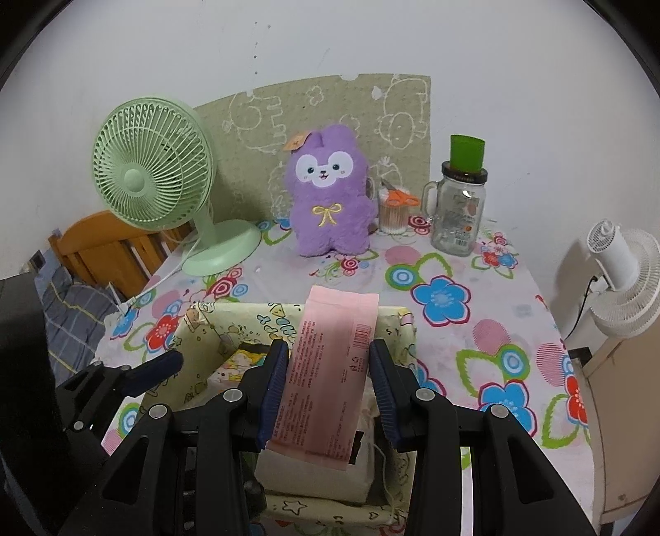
Operator: Is pixel (346, 203) at a shallower depth than pixel (307, 340)? Reply YES or NO.
Robot: NO.
Operator: What depth does the camera see the white pack @ (314, 470) at, in cm?
Robot: Roughly 11.3 centimeters.
Operator: Point to a pink packet.
Robot: (330, 363)
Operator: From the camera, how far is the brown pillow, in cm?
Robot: I can't answer that: there isn't a brown pillow in the photo.
